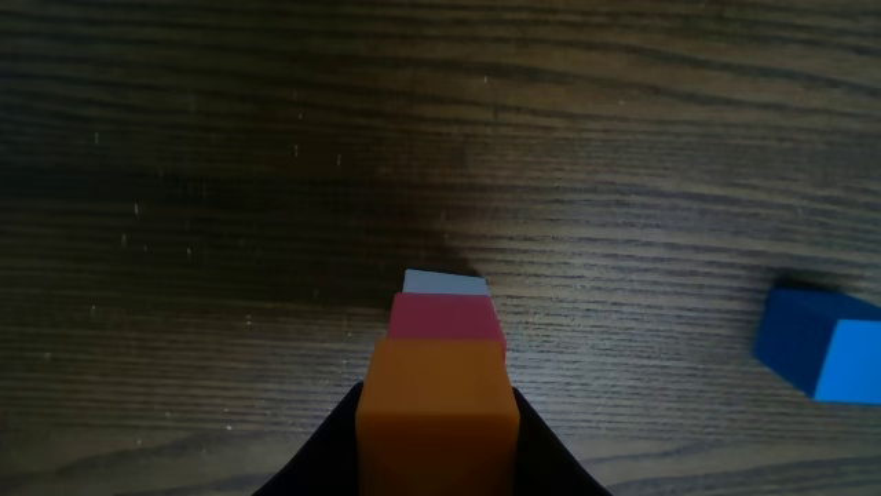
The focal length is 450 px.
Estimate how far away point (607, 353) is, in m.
0.153
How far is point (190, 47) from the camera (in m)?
0.128
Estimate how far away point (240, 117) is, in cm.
13.3
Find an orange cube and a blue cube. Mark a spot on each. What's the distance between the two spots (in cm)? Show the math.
Orange cube: pixel (438, 415), depth ≈ 6.8 cm
Blue cube: pixel (818, 343), depth ≈ 12.9 cm
Difference across the image ≈ 11.2 cm
Depth difference = 12.9 - 6.8 = 6.1 cm
Straight-line distance = √(difference across the image² + depth difference²) = √(11.2² + 6.1²) = 12.8 cm
